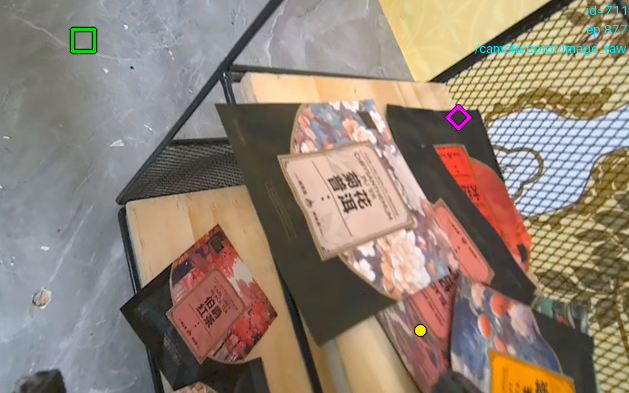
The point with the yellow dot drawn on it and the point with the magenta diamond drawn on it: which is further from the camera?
point with the magenta diamond drawn on it
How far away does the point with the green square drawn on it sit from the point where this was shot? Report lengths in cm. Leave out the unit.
27.5
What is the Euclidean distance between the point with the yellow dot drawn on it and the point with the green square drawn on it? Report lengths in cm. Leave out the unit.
30.0
